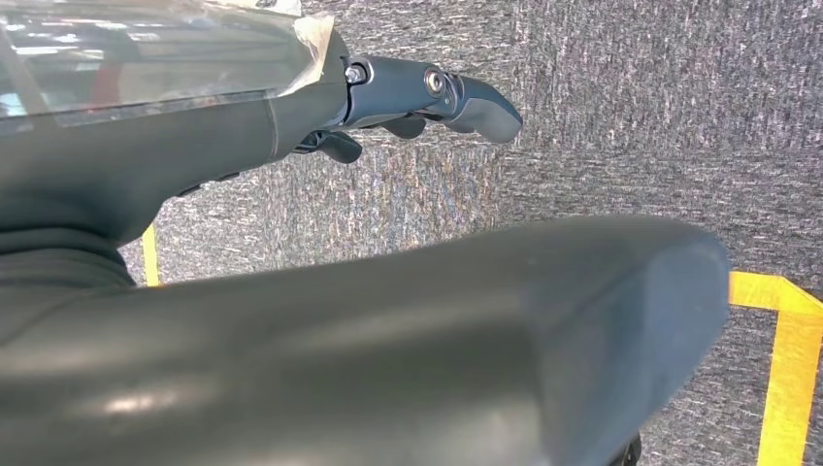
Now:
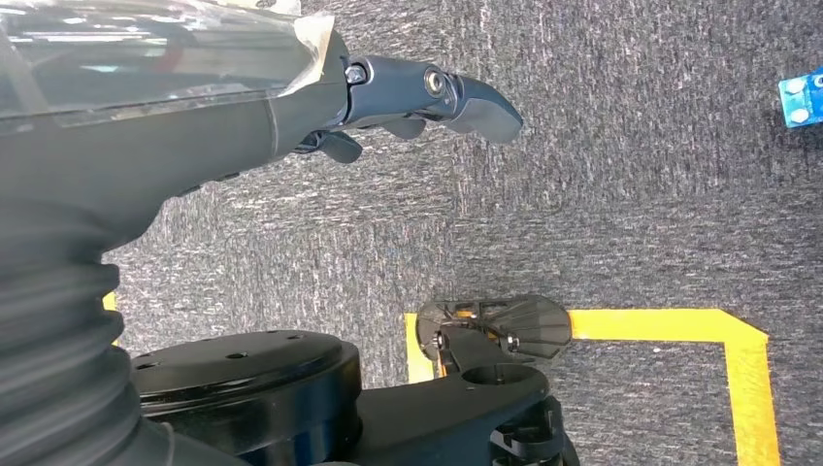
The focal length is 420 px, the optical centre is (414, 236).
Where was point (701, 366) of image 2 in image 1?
[747, 331]
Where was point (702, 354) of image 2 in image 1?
[751, 320]
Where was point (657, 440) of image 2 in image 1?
[683, 394]
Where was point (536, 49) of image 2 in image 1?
out of view
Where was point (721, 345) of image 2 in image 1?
[775, 313]
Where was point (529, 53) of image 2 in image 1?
out of view
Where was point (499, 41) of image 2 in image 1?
out of view
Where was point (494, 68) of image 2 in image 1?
out of view
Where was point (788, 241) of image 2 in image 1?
out of view
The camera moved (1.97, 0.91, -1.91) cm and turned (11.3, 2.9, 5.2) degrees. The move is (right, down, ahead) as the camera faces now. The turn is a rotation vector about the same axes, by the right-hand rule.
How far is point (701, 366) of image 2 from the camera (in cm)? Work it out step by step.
In image 1: (747, 331)
Lens distortion: small
Without the rotation = (747, 331) rotated by (-11.3, -2.9, -5.2) degrees = (743, 386)
Parallax in x = 743 − 701 = 42 px
Pixels from centre = 743 − 414 = 329 px
Depth = (focal length × move right − pixels from centre × move ahead) / parallax = (420 × 1.97 − 329 × (-1.91)) / 42 = (827.4 − (-628.39)) / 42 = 1455.79 / 42 = 34.7 cm
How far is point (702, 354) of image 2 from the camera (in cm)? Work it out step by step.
In image 1: (751, 320)
Lens distortion: small
Without the rotation = (751, 320) rotated by (-11.3, -2.9, -5.2) degrees = (744, 374)
Parallax in x = 744 − 702 = 42 px
Pixels from centre = 744 − 414 = 330 px
Depth = (focal length × move right − pixels from centre × move ahead) / parallax = (420 × 1.97 − 330 × (-1.91)) / 42 = (827.4 − (-630.3)) / 42 = 1457.7 / 42 = 34.7 cm
